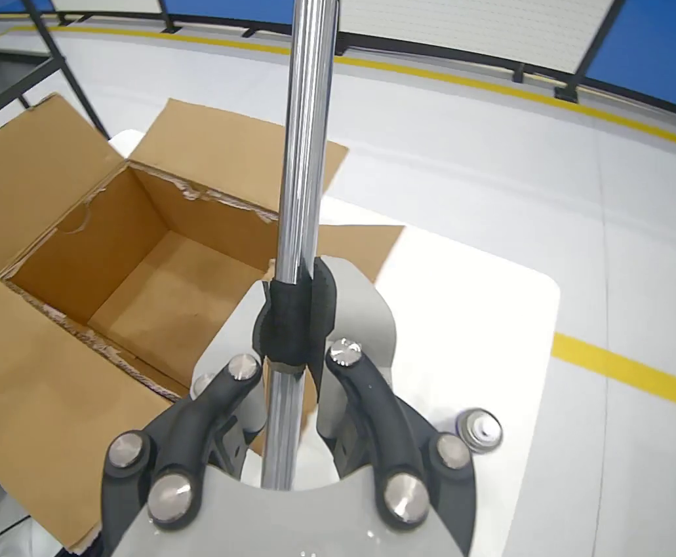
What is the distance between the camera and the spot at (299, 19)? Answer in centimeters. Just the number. 11.0
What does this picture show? A two-jawed gripper holds a shiny metal rod over a white table with an open, empty cardboard box and a small can on it.
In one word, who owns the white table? Unknown
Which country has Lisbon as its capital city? Portugal
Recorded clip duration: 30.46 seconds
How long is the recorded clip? 30.46 seconds
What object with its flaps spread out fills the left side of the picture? An open cardboard box
